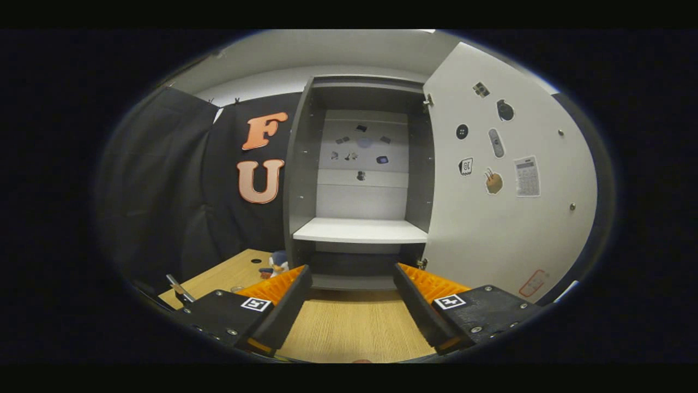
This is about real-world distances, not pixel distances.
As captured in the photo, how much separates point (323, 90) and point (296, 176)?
30.8 cm

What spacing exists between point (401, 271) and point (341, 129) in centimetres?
56.5

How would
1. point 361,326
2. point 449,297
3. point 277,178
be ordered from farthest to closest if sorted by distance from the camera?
point 277,178 → point 361,326 → point 449,297

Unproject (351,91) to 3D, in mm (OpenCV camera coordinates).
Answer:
(4, -365, 419)

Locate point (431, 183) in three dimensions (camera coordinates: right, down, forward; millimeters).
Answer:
(191, -46, 377)

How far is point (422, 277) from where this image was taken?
0.11m

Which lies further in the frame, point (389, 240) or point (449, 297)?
point (389, 240)

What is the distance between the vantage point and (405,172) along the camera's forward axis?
22.36 inches

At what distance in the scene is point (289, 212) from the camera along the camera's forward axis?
1.167 ft

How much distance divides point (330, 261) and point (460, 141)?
1.735 ft

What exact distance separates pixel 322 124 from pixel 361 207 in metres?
0.35

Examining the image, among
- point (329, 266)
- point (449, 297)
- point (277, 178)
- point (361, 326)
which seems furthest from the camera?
point (277, 178)

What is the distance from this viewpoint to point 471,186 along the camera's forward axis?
0.22 metres

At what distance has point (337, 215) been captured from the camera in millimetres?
585

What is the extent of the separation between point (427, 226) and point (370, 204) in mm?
233

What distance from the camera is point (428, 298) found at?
81mm

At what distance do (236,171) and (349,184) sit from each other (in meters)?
0.59

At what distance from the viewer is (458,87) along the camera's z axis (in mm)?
201

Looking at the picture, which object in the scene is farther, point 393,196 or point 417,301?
point 393,196

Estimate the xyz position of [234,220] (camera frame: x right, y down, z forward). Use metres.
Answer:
(-0.585, 0.112, 0.740)

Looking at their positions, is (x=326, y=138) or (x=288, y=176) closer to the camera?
(x=288, y=176)

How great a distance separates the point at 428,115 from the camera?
1.211 feet

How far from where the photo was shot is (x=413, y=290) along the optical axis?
0.09 metres
